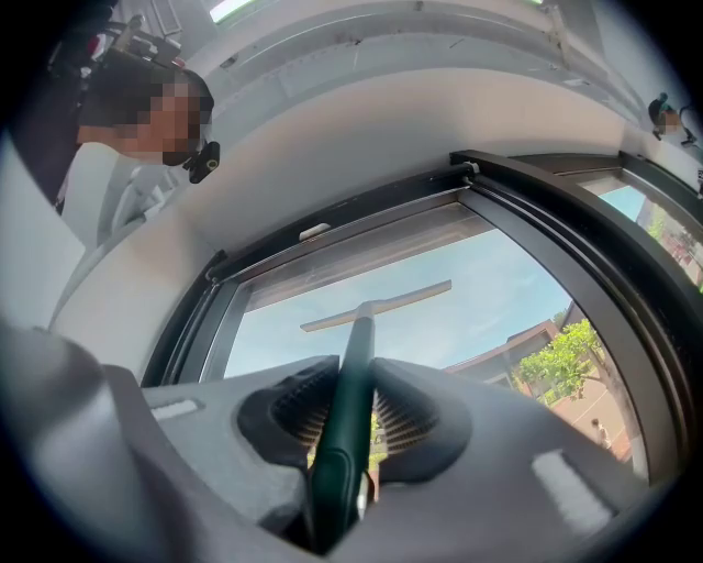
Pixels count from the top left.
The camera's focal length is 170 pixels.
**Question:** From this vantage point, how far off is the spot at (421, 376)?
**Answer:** 76 millimeters

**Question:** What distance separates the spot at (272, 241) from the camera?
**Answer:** 380 millimeters

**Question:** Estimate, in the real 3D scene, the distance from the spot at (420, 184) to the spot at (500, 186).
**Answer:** 163 millimeters

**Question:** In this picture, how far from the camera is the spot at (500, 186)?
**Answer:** 235 millimeters

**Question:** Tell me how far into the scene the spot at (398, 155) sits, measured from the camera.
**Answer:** 381 millimeters

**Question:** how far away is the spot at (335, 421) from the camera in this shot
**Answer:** 79 millimeters

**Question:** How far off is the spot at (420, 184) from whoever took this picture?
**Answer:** 315 millimeters

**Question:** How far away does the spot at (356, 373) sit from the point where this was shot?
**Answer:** 104 millimeters

